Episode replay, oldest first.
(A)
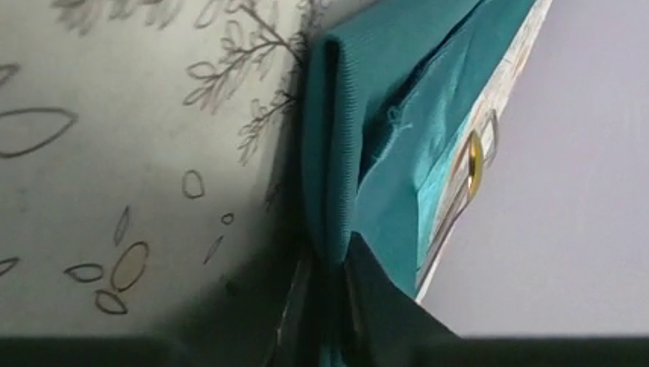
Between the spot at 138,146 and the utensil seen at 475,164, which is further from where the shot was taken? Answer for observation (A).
the utensil seen at 475,164
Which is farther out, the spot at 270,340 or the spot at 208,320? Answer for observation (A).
the spot at 208,320
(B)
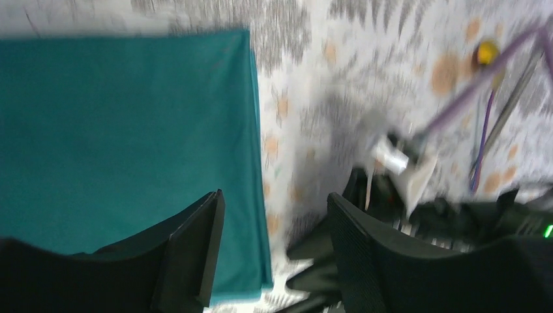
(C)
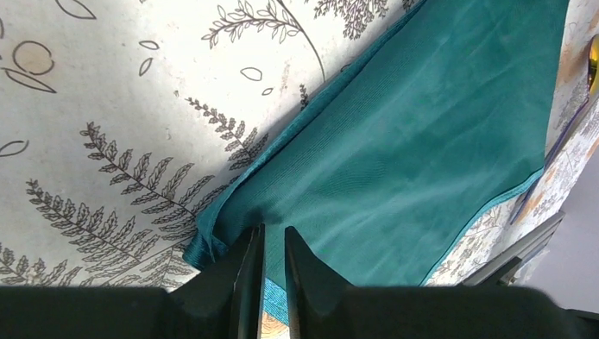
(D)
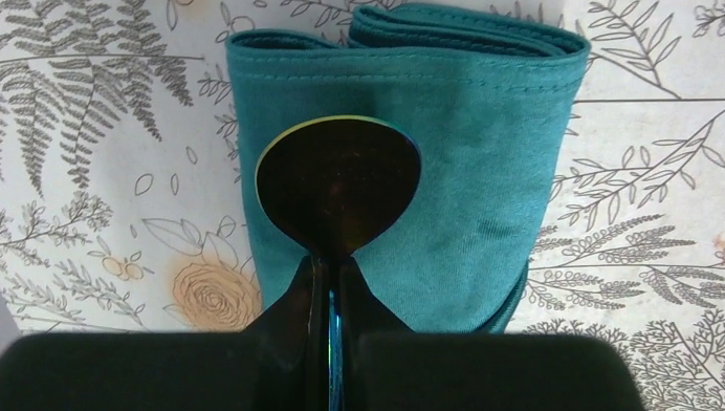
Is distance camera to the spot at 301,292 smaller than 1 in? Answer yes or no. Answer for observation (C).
no
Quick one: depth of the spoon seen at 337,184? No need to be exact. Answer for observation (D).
about 5 in
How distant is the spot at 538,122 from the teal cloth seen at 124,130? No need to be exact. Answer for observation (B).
about 22 in
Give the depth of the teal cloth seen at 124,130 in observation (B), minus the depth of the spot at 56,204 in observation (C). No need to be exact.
4 in
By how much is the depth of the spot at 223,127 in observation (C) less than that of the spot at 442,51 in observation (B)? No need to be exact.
7 in
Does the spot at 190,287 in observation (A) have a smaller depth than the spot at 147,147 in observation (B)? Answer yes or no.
yes
